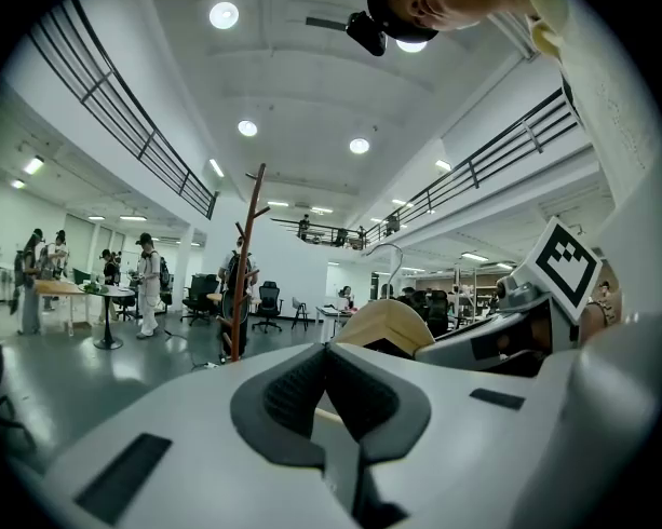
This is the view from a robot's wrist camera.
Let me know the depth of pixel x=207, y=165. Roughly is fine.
435 cm
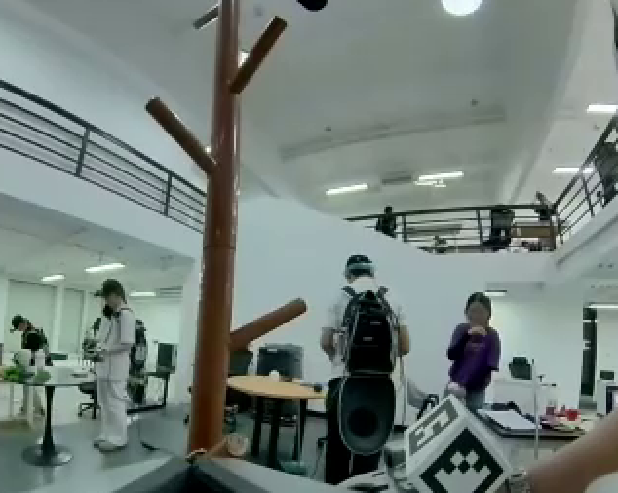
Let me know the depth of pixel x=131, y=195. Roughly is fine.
394 cm
